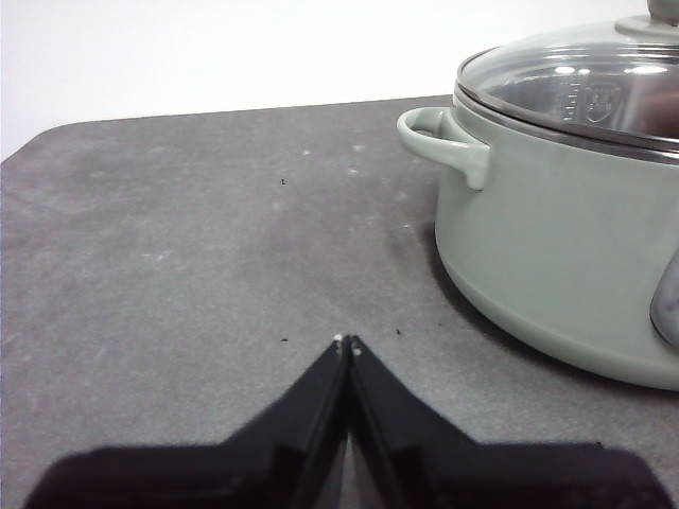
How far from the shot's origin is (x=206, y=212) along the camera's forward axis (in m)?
0.46

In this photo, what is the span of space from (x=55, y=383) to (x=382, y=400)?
0.867ft

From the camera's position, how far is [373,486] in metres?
0.09

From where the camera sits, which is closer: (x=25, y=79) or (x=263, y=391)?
(x=263, y=391)

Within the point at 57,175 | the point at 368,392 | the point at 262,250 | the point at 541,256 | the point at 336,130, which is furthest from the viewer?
the point at 336,130

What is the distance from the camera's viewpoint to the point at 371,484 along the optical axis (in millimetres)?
92

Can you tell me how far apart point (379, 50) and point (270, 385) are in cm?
59.1

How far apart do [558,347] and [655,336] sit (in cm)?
4.7

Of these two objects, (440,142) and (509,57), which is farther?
(509,57)

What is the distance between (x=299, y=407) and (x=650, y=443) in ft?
0.73

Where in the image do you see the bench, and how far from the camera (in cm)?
(190, 244), 40.8 cm

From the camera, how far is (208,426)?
25.4cm

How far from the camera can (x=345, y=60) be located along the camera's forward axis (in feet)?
2.36

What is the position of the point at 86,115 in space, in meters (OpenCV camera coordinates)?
(-0.381, -0.205, 0.708)

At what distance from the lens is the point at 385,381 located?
0.10 metres

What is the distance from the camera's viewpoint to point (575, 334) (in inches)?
9.39

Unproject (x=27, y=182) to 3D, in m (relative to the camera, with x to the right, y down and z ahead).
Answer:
(-0.353, -0.080, 0.533)

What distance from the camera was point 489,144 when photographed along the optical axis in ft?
0.80
